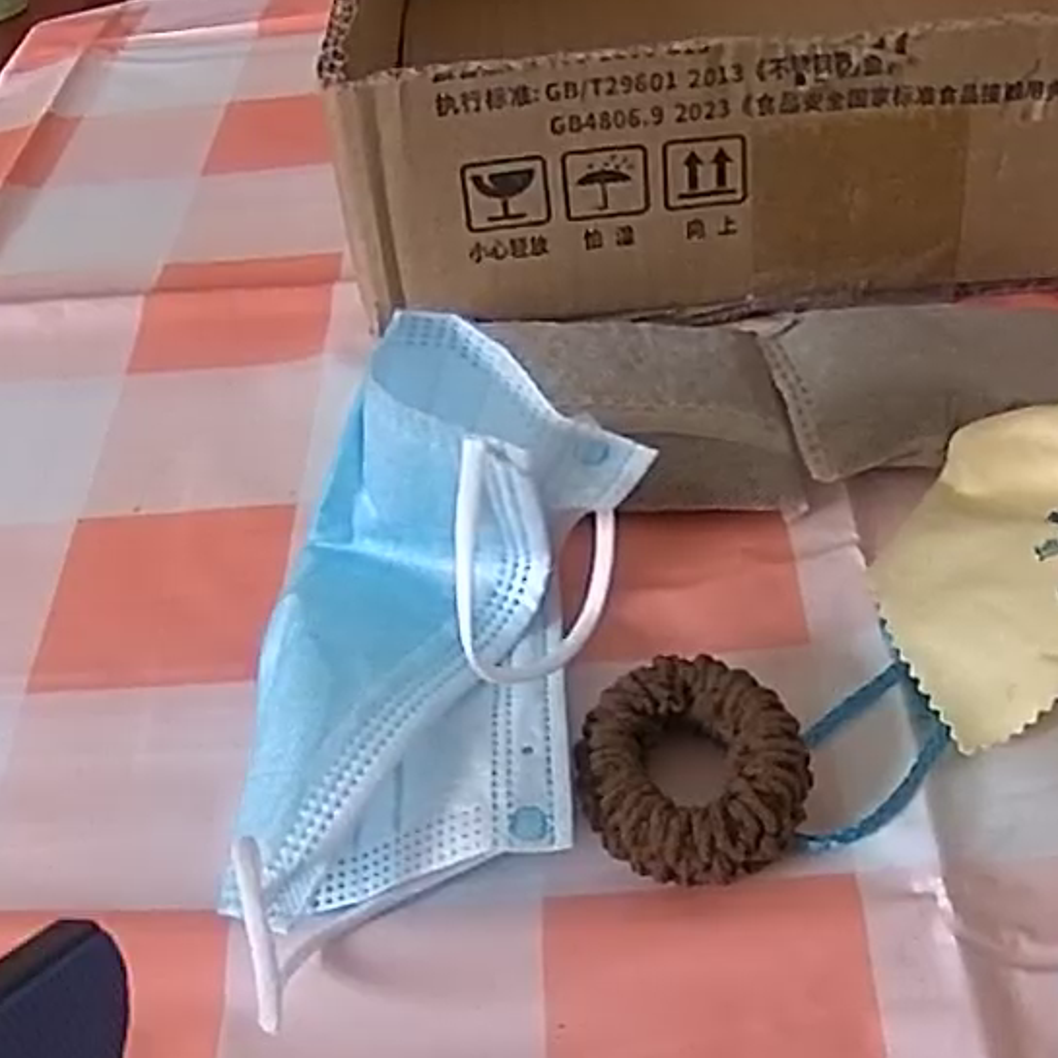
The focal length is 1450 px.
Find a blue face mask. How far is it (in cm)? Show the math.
Pixel: (406, 740)
Opposite edges: (263, 652), (565, 716)
Size in the image = sqrt((565 - 263)^2 + (716 - 652)^2) = 309 px
Physical size: about 5.9 cm
Depth = focal length * physical size / size in the image = 1450 * 5.9 / 309 = 27.7 cm
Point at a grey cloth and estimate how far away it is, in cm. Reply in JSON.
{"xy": [882, 389], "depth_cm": 32.4}
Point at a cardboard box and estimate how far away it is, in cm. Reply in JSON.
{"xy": [676, 65], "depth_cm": 31.8}
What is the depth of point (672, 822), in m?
0.242
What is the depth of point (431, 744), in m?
0.254
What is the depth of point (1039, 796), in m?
0.259
